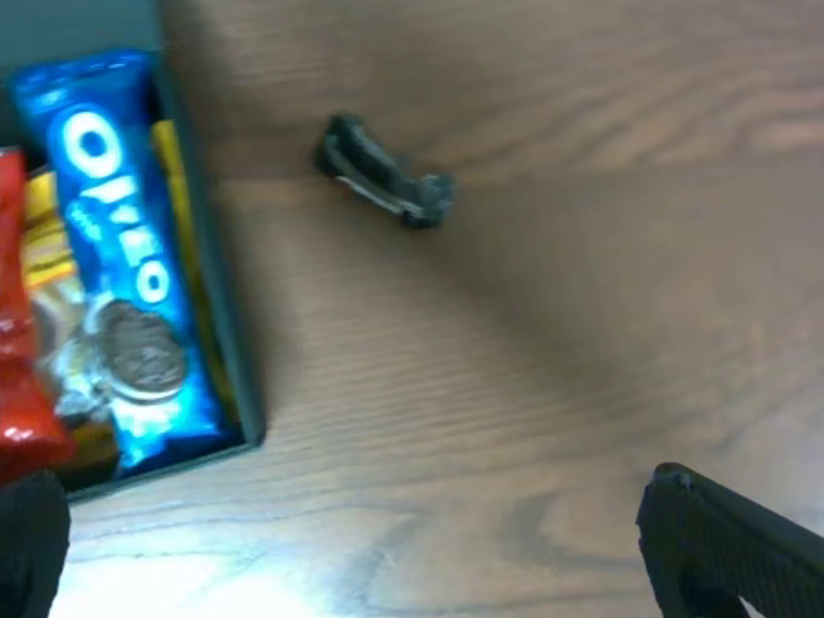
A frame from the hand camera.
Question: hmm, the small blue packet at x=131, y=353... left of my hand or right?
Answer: Left, no doubt.

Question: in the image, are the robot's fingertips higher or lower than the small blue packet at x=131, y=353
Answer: The robot's fingertips are lower in the image.

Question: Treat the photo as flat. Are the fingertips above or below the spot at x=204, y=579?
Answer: The fingertips appear above the spot at x=204, y=579 in the photo.

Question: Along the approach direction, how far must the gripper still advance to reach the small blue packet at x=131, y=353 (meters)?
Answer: 0.133 meters in the pointing direction.

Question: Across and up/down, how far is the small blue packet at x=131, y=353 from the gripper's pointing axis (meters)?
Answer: It's 0.087 meters left and 0.048 meters down in the gripper's frame.

